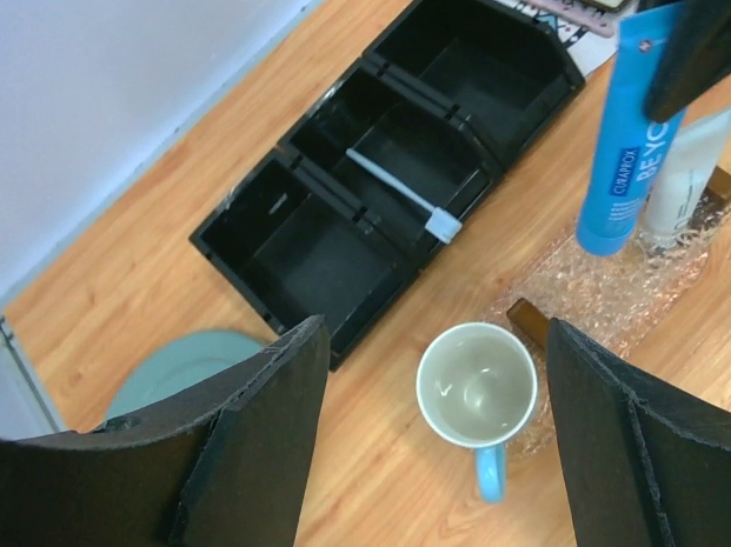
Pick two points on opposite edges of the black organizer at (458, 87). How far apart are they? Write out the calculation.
Real size ≈ 35.8 cm
Edge pixels: (256, 310), (519, 14)
Size in pixels = √((519 - 256)² + (310 - 14)²) = 396 px
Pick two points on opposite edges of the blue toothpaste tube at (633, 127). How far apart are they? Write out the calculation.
Real size ≈ 3.0 cm
Edge pixels: (602, 120), (673, 136)
Size in pixels = √((673 - 602)² + (136 - 120)²) = 73 px
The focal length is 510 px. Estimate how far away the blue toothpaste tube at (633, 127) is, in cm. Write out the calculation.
Depth = focal length · real size / size in pixels = 510 · 3.0 / 73 = 21.0 cm
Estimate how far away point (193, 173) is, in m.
0.601
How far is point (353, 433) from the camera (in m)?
0.458
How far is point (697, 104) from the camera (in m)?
0.484
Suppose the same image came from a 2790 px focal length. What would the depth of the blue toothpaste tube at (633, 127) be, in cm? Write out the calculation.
Depth = focal length · real size / size in pixels = 2790 · 3.0 / 73 = 114.7 cm
